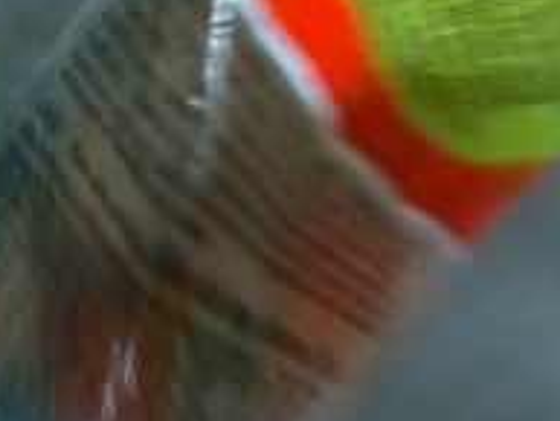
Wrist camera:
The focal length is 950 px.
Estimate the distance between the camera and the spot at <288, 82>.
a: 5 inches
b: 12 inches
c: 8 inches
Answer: a: 5 inches
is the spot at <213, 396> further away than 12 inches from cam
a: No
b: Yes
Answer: a: No
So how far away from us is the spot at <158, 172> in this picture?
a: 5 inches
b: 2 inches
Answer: a: 5 inches
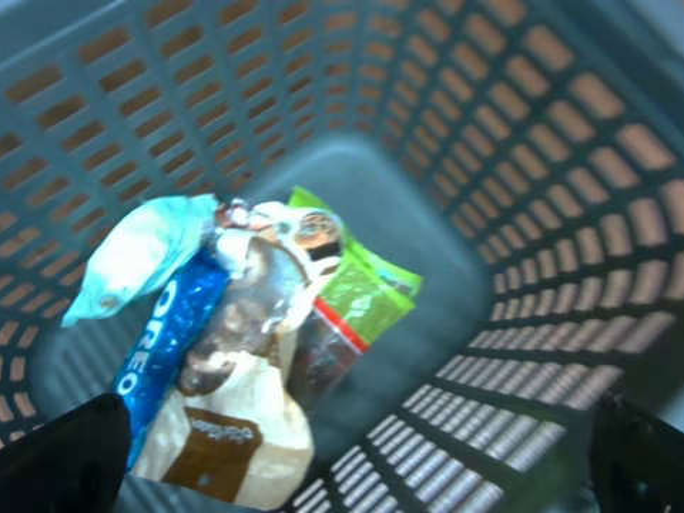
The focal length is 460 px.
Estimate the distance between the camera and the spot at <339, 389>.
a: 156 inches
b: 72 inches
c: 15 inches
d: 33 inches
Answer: c: 15 inches
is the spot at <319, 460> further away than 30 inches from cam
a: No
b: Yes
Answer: a: No
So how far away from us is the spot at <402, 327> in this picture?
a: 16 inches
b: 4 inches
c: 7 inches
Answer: a: 16 inches
